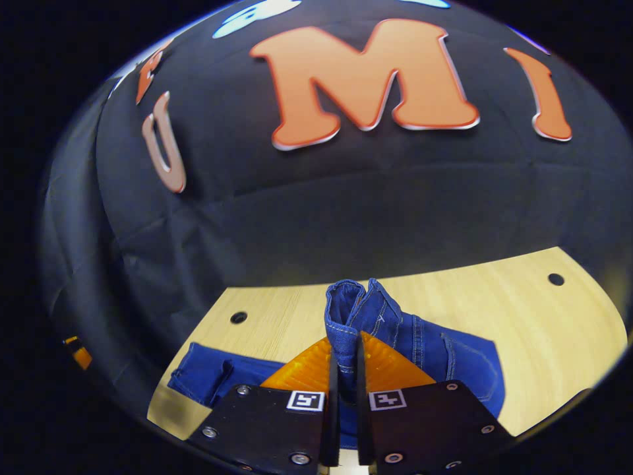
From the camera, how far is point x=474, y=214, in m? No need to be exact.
Depth: 0.33 metres.
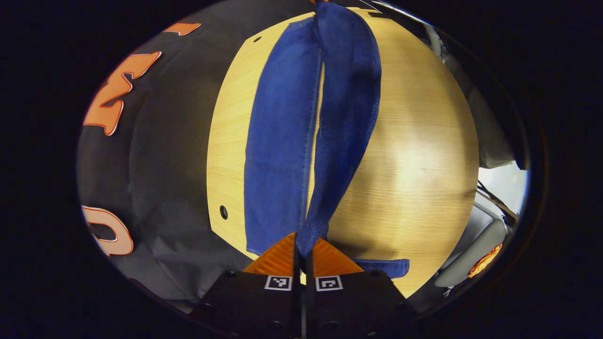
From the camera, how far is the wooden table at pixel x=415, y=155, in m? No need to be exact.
Depth: 0.12 metres.
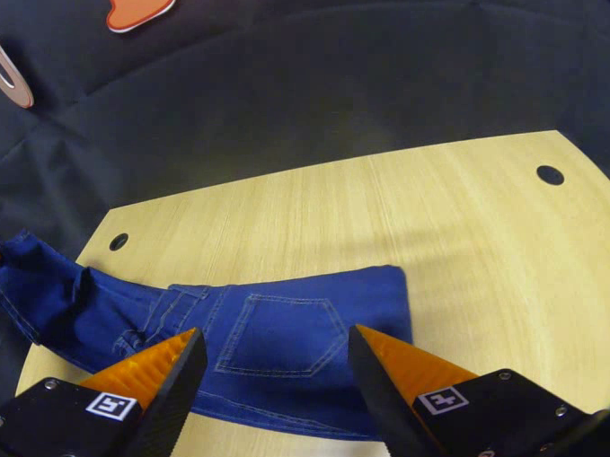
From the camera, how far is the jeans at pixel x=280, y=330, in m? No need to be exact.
Depth: 0.28 metres.
